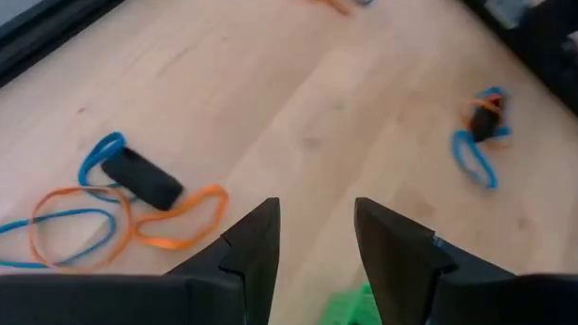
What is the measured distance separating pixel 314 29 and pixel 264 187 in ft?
0.57

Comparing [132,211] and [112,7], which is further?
[112,7]

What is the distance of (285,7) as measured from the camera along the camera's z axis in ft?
1.01

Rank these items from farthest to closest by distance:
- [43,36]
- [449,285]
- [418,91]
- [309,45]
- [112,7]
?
[418,91]
[309,45]
[112,7]
[43,36]
[449,285]

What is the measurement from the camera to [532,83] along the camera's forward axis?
1.387ft

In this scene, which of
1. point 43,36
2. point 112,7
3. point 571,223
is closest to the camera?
point 43,36

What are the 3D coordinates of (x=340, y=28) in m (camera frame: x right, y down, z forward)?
(0.056, -0.144, 0.326)

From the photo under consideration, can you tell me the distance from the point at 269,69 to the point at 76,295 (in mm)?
269

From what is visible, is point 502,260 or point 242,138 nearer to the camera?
point 242,138

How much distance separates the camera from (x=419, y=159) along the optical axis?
1.054 ft

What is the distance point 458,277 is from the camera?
0.06m

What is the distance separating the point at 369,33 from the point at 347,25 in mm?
29

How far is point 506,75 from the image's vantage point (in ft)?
1.33

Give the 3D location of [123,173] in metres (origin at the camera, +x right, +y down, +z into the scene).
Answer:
(-0.116, 0.008, 0.213)

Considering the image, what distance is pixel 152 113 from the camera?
24.0 centimetres

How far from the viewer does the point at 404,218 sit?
0.286ft

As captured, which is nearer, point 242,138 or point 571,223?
point 242,138

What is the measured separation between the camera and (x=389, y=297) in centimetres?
8.0

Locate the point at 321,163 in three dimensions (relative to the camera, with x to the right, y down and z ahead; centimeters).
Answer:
(3.0, 0.1, 28.0)

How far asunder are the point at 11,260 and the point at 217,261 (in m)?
0.21

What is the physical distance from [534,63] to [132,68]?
506 mm

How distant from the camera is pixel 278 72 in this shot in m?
0.29

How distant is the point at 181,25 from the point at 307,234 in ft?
0.69
